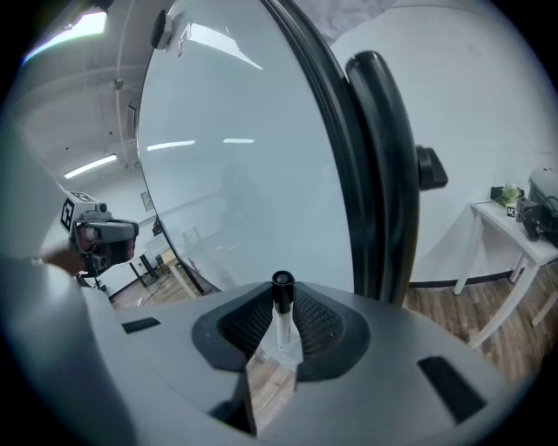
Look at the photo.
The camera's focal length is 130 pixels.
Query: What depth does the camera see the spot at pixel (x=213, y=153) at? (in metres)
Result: 0.130 metres
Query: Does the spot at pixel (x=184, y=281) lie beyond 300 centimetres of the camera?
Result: no
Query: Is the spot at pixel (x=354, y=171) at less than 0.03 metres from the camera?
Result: no
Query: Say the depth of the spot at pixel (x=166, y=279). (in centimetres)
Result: 226.5 centimetres
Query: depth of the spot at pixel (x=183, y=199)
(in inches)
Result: 9.6 inches
